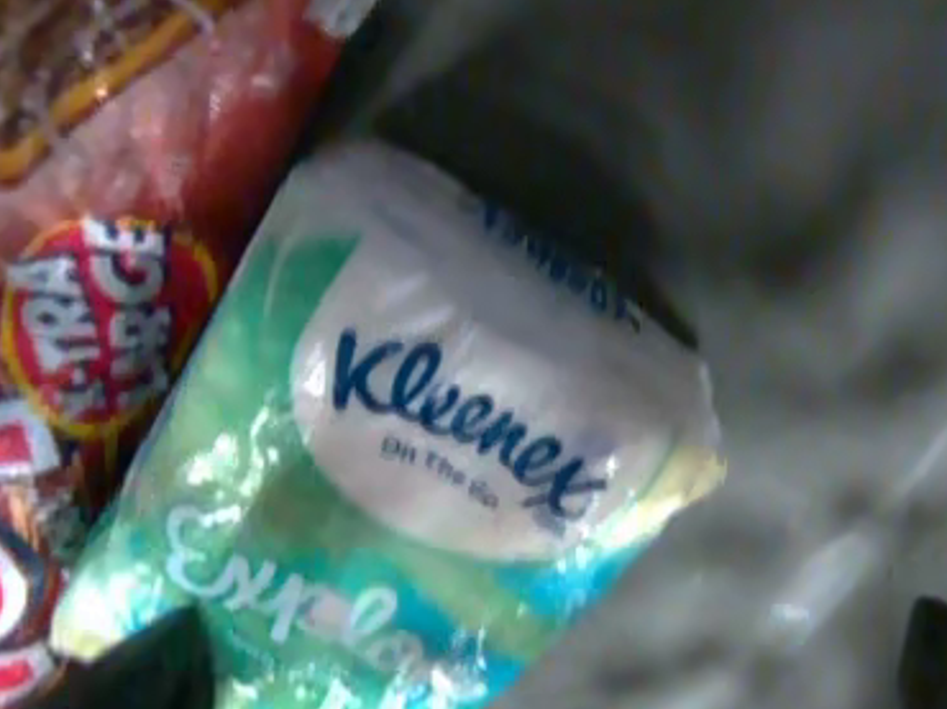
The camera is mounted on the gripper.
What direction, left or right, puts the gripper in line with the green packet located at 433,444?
Left.

